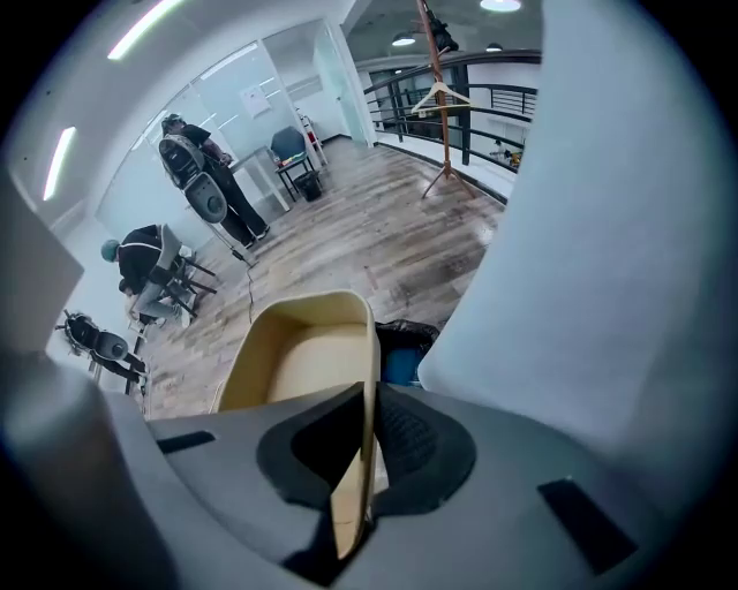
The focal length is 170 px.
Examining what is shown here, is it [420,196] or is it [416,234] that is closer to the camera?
[416,234]

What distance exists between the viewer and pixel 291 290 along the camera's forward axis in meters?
1.046

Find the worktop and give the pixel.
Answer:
(577, 229)

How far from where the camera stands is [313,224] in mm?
1410

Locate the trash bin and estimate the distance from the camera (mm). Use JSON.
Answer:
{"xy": [407, 340], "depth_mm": 497}

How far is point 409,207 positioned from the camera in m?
1.159

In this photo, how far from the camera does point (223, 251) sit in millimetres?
1851

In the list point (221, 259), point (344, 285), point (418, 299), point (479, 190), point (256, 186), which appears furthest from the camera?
point (256, 186)

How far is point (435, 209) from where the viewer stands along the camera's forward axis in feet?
3.566

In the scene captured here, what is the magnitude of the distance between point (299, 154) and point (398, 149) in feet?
4.185

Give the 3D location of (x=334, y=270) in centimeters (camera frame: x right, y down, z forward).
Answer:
(-22.2, -16.2, 102.7)

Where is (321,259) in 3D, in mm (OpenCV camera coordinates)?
(-336, -247, 1116)

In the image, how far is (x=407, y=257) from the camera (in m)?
0.927

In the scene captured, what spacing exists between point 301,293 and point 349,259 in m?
0.355

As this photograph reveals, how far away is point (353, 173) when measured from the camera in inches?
72.39

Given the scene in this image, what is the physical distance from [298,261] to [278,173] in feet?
4.148

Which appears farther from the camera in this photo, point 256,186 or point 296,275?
point 256,186

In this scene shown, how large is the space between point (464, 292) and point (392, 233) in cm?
57.6

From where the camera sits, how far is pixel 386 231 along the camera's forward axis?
108.9 centimetres
